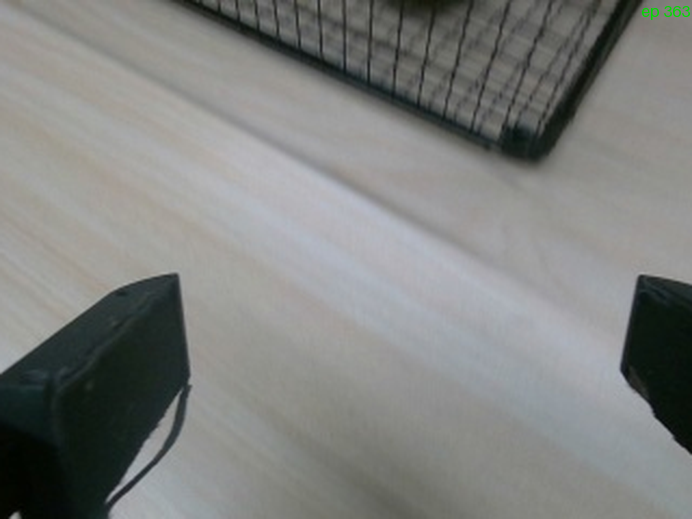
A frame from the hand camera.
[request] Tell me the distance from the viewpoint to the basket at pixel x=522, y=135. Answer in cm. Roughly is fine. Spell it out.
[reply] twenty centimetres
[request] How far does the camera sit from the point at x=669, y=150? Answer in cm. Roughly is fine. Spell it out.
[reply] twenty-one centimetres
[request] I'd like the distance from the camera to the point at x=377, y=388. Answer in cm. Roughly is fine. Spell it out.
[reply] sixteen centimetres
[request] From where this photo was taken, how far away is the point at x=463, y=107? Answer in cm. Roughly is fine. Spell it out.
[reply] twenty-two centimetres
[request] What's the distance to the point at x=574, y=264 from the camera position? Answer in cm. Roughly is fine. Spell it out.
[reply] eighteen centimetres
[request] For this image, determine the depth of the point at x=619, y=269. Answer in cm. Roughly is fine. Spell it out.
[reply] eighteen centimetres
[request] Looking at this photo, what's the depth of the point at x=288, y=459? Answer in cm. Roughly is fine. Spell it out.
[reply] fifteen centimetres
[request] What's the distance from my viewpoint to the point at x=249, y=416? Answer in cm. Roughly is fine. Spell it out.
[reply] fifteen centimetres
